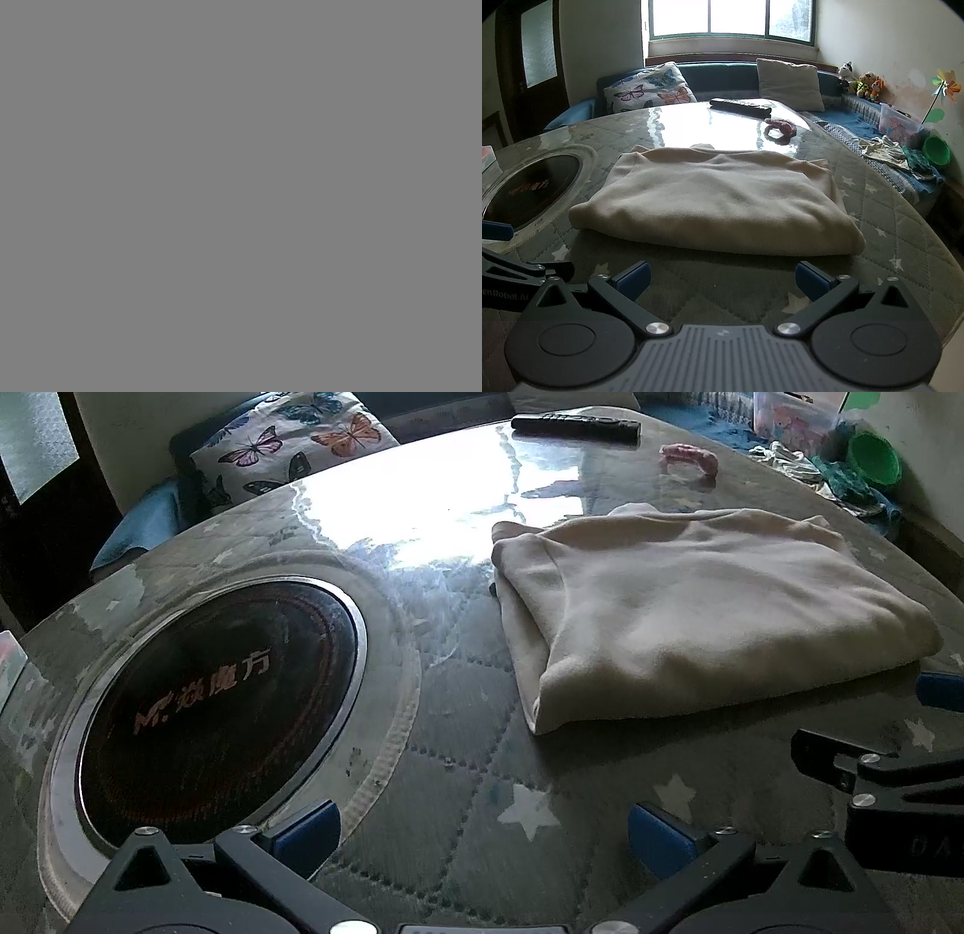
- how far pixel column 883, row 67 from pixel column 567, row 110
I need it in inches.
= 105.0
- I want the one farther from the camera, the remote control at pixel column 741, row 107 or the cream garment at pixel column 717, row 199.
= remote control
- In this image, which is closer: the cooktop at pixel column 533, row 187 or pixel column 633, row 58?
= cooktop at pixel column 533, row 187
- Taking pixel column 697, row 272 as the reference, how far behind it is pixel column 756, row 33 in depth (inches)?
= 75.7
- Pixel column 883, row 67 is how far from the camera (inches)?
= 52.2
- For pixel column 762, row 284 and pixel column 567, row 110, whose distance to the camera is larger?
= pixel column 567, row 110
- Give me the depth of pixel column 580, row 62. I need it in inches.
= 54.1
